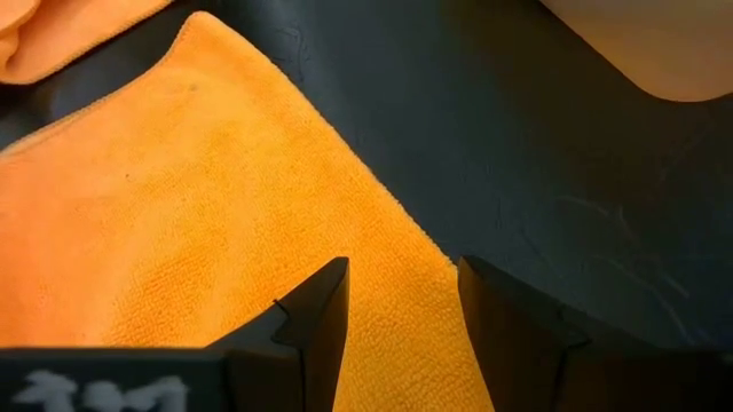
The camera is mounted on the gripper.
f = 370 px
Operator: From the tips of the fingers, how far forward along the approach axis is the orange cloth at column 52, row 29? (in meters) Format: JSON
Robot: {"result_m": 0.233}
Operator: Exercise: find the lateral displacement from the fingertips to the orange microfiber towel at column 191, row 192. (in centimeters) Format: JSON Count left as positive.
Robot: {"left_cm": 9.3}
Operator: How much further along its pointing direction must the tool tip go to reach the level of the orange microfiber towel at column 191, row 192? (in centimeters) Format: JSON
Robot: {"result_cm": 6.8}
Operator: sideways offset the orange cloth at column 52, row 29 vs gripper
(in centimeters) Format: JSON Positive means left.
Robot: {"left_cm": 26.7}
